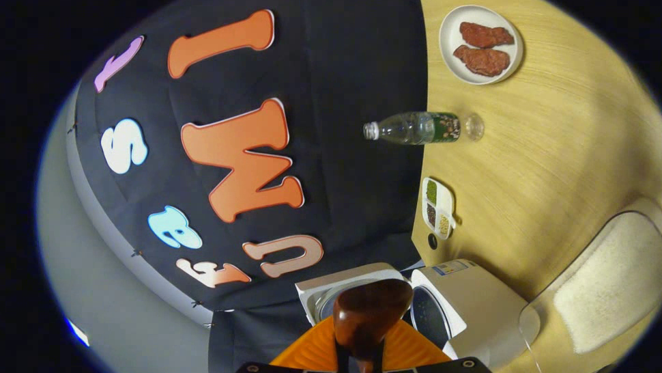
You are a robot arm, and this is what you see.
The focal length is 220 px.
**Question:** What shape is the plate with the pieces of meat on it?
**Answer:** Round

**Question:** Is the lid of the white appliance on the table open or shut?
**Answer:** Open

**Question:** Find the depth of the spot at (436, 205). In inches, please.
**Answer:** I'd estimate 22.3 inches.

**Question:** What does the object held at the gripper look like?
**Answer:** A glossy, dark reddish-brown rounded object

